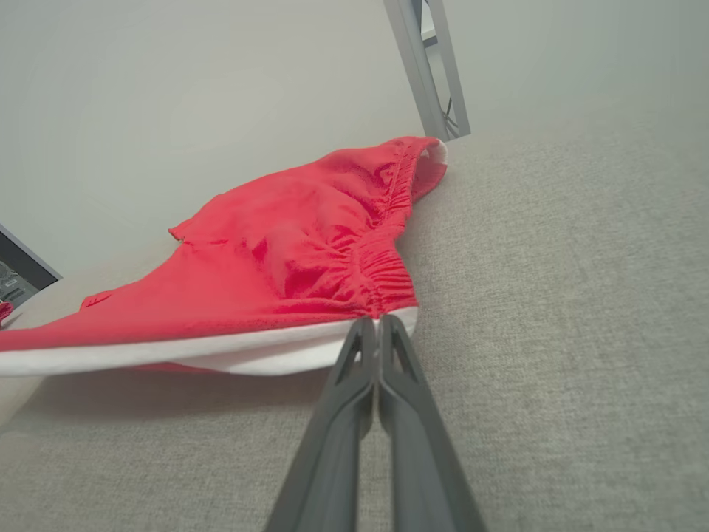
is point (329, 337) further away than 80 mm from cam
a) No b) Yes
b
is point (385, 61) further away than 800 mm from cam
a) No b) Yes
a
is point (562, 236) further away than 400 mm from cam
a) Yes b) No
b
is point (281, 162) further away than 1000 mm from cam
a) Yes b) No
b
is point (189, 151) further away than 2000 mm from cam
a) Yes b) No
b
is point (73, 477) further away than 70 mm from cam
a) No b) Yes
b
